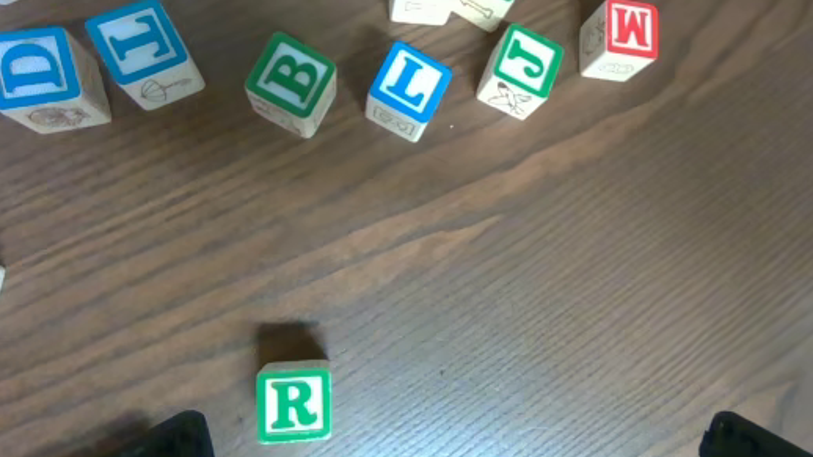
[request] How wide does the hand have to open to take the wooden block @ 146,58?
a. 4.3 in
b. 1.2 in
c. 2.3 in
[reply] b
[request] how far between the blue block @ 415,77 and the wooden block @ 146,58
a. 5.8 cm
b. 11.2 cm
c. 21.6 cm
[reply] b
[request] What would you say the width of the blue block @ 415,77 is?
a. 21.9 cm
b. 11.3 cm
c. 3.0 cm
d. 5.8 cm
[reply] c
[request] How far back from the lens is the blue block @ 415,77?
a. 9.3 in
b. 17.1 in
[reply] a
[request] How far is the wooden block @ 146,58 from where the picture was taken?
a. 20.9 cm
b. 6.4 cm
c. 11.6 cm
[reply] a
